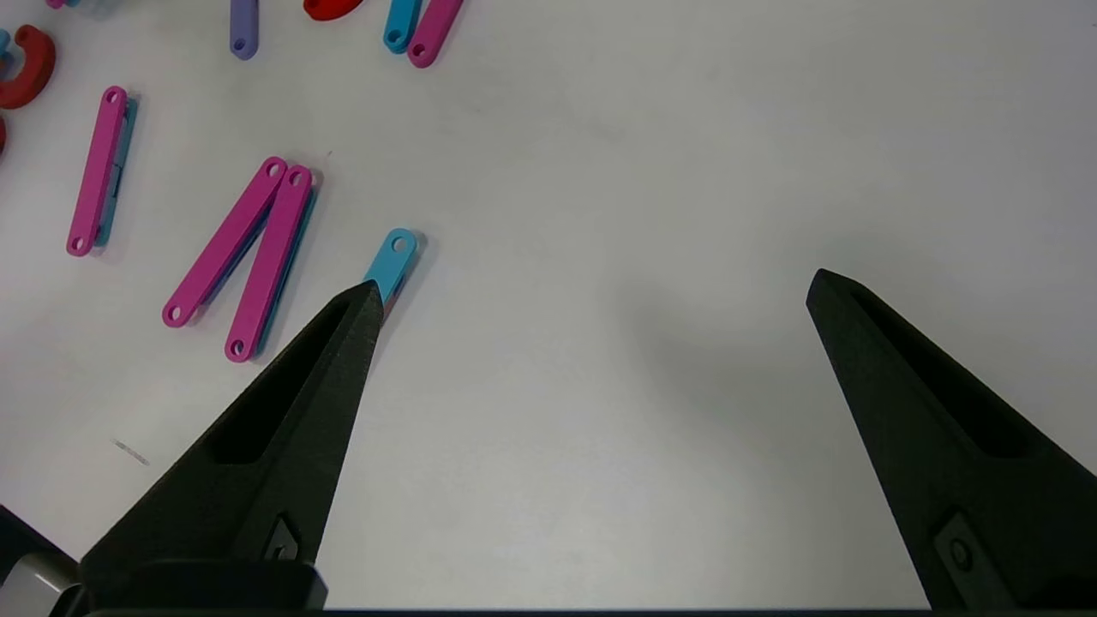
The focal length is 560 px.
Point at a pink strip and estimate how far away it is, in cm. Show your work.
Location: (237, 225)
Edge pixels: (169, 325), (284, 160)
Size in pixels = √((284 − 169)² + (325 − 160)²) = 201 px
True size ≈ 13.0 cm
Distance = focal length × true size ÷ size in pixels = 560 × 13.0 ÷ 201 = 36.2 cm
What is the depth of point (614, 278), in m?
0.306
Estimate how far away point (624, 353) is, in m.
0.297
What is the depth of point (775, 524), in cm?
26.3
